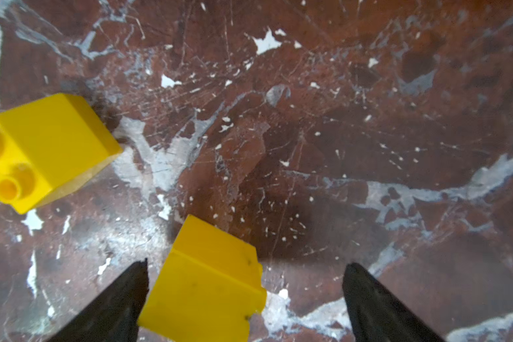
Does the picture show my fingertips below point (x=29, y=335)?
No.
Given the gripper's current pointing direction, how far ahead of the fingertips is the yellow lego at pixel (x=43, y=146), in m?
Roughly 0.012 m.
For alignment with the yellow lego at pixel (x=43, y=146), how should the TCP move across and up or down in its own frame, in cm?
It's 7.6 cm to the left and 5.0 cm up in the gripper's frame.
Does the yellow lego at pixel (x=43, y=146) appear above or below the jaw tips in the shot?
In the shot, the yellow lego at pixel (x=43, y=146) is above the jaw tips.
